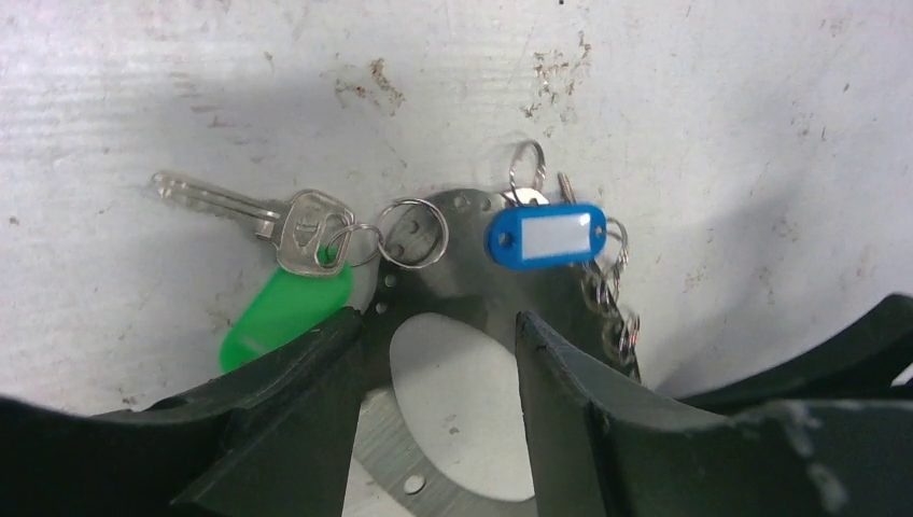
Question: For the blue-tagged key at (549, 236) to end up at the green-tagged key at (296, 302), does it shift right or left?
Answer: left

Question: Is the 1 cm opening of the gripper too small for the blue-tagged key at (549, 236)? (yes/no)
Answer: yes

